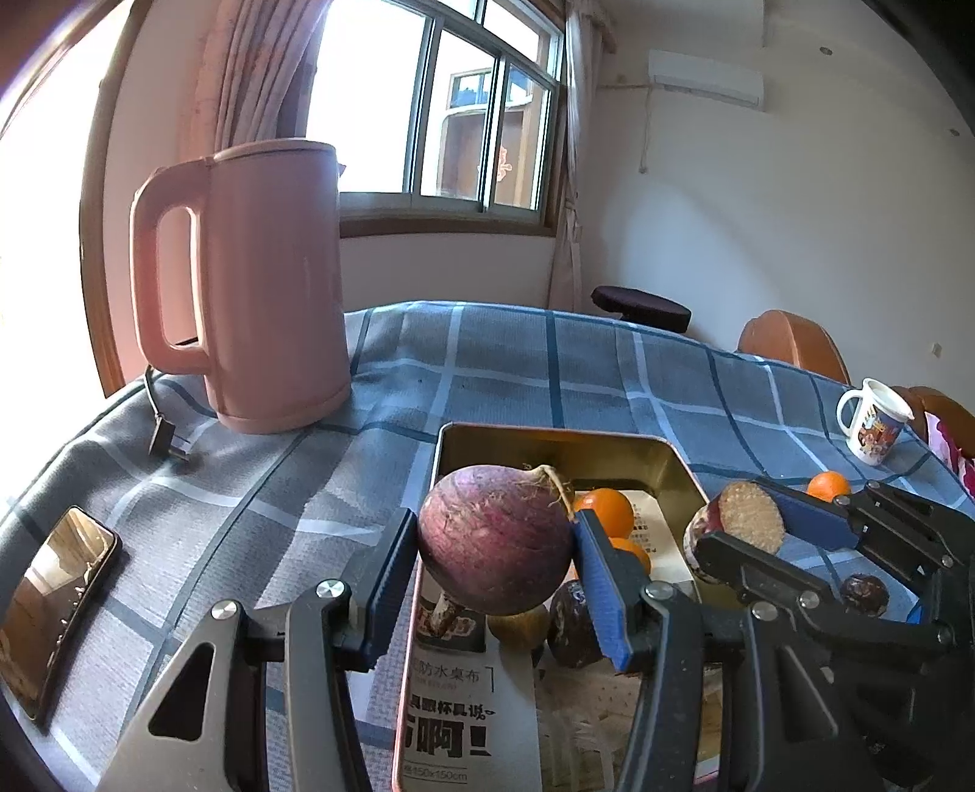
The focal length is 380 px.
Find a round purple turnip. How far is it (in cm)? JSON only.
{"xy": [497, 538], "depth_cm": 9.6}
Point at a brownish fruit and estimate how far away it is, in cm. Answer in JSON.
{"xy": [518, 624], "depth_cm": 13.7}
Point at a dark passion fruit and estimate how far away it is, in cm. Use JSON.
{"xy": [573, 621], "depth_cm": 13.4}
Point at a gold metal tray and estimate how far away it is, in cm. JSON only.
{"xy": [548, 441], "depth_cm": 23.1}
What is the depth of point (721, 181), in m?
1.710
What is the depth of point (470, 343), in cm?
37.9
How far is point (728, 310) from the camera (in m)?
2.062
